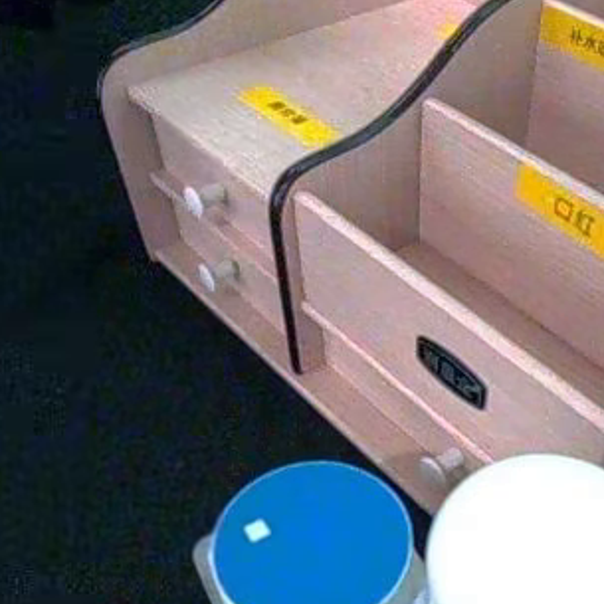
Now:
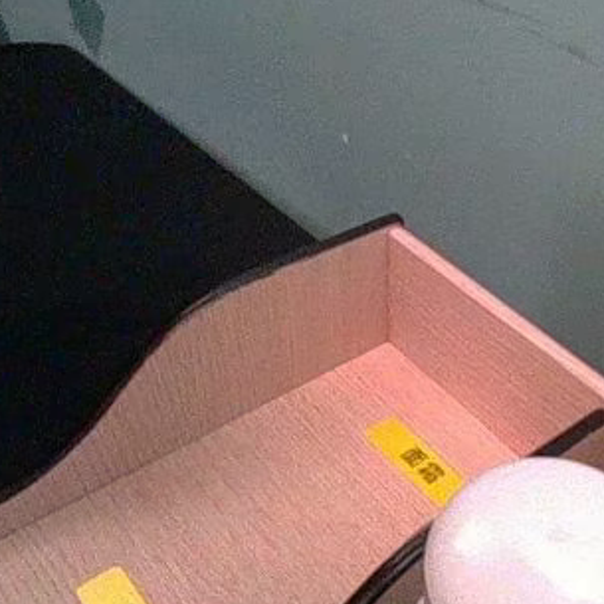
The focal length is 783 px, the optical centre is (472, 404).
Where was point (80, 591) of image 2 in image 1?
[239, 95]
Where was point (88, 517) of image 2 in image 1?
[234, 64]
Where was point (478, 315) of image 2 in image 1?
out of view
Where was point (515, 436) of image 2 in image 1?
hidden
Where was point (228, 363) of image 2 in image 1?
out of view
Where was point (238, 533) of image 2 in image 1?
[350, 73]
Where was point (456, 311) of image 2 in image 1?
out of view
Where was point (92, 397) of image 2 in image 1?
hidden
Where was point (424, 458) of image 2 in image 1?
hidden
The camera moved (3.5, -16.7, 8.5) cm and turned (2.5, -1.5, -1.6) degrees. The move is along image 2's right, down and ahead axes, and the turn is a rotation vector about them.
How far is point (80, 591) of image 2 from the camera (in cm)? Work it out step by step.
Match in image 1: (239, 95)
Lens distortion: small
Without the rotation = (239, 95) rotated by (-2.5, 1.5, 1.6) degrees = (273, 130)
Disparity in y = 130 - 591 = -461 px
Pixels from centre = 130 - 404 = -274 px
Depth = (focal length × move down - pixels from centre × move ahead) / disparity = (783 × (-16.7) - (-274) × 8.5) / (-461) = (-13076.1 - (-2329)) / (-461) = -10747.1 / (-461) = 23.3 cm
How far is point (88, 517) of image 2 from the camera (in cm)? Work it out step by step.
Match in image 1: (234, 64)
Lens distortion: small
Without the rotation = (234, 64) rotated by (-2.5, 1.5, 1.6) degrees = (269, 100)
Disparity in y = 100 - 517 = -417 px
Pixels from centre = 100 - 404 = -304 px
Depth = (focal length × move down - pixels from centre × move ahead) / disparity = (783 × (-16.7) - (-304) × 8.5) / (-417) = (-13076.1 - (-2584)) / (-417) = -10492.1 / (-417) = 25.2 cm
